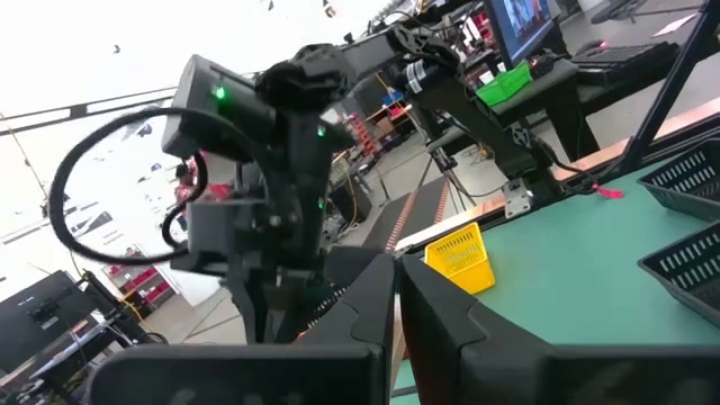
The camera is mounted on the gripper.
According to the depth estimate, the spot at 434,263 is seven hundred twenty-eight millimetres from the camera.
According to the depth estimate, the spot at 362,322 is sixty-four millimetres from the camera.
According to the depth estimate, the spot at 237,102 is two hundred fifty-seven millimetres from the camera.
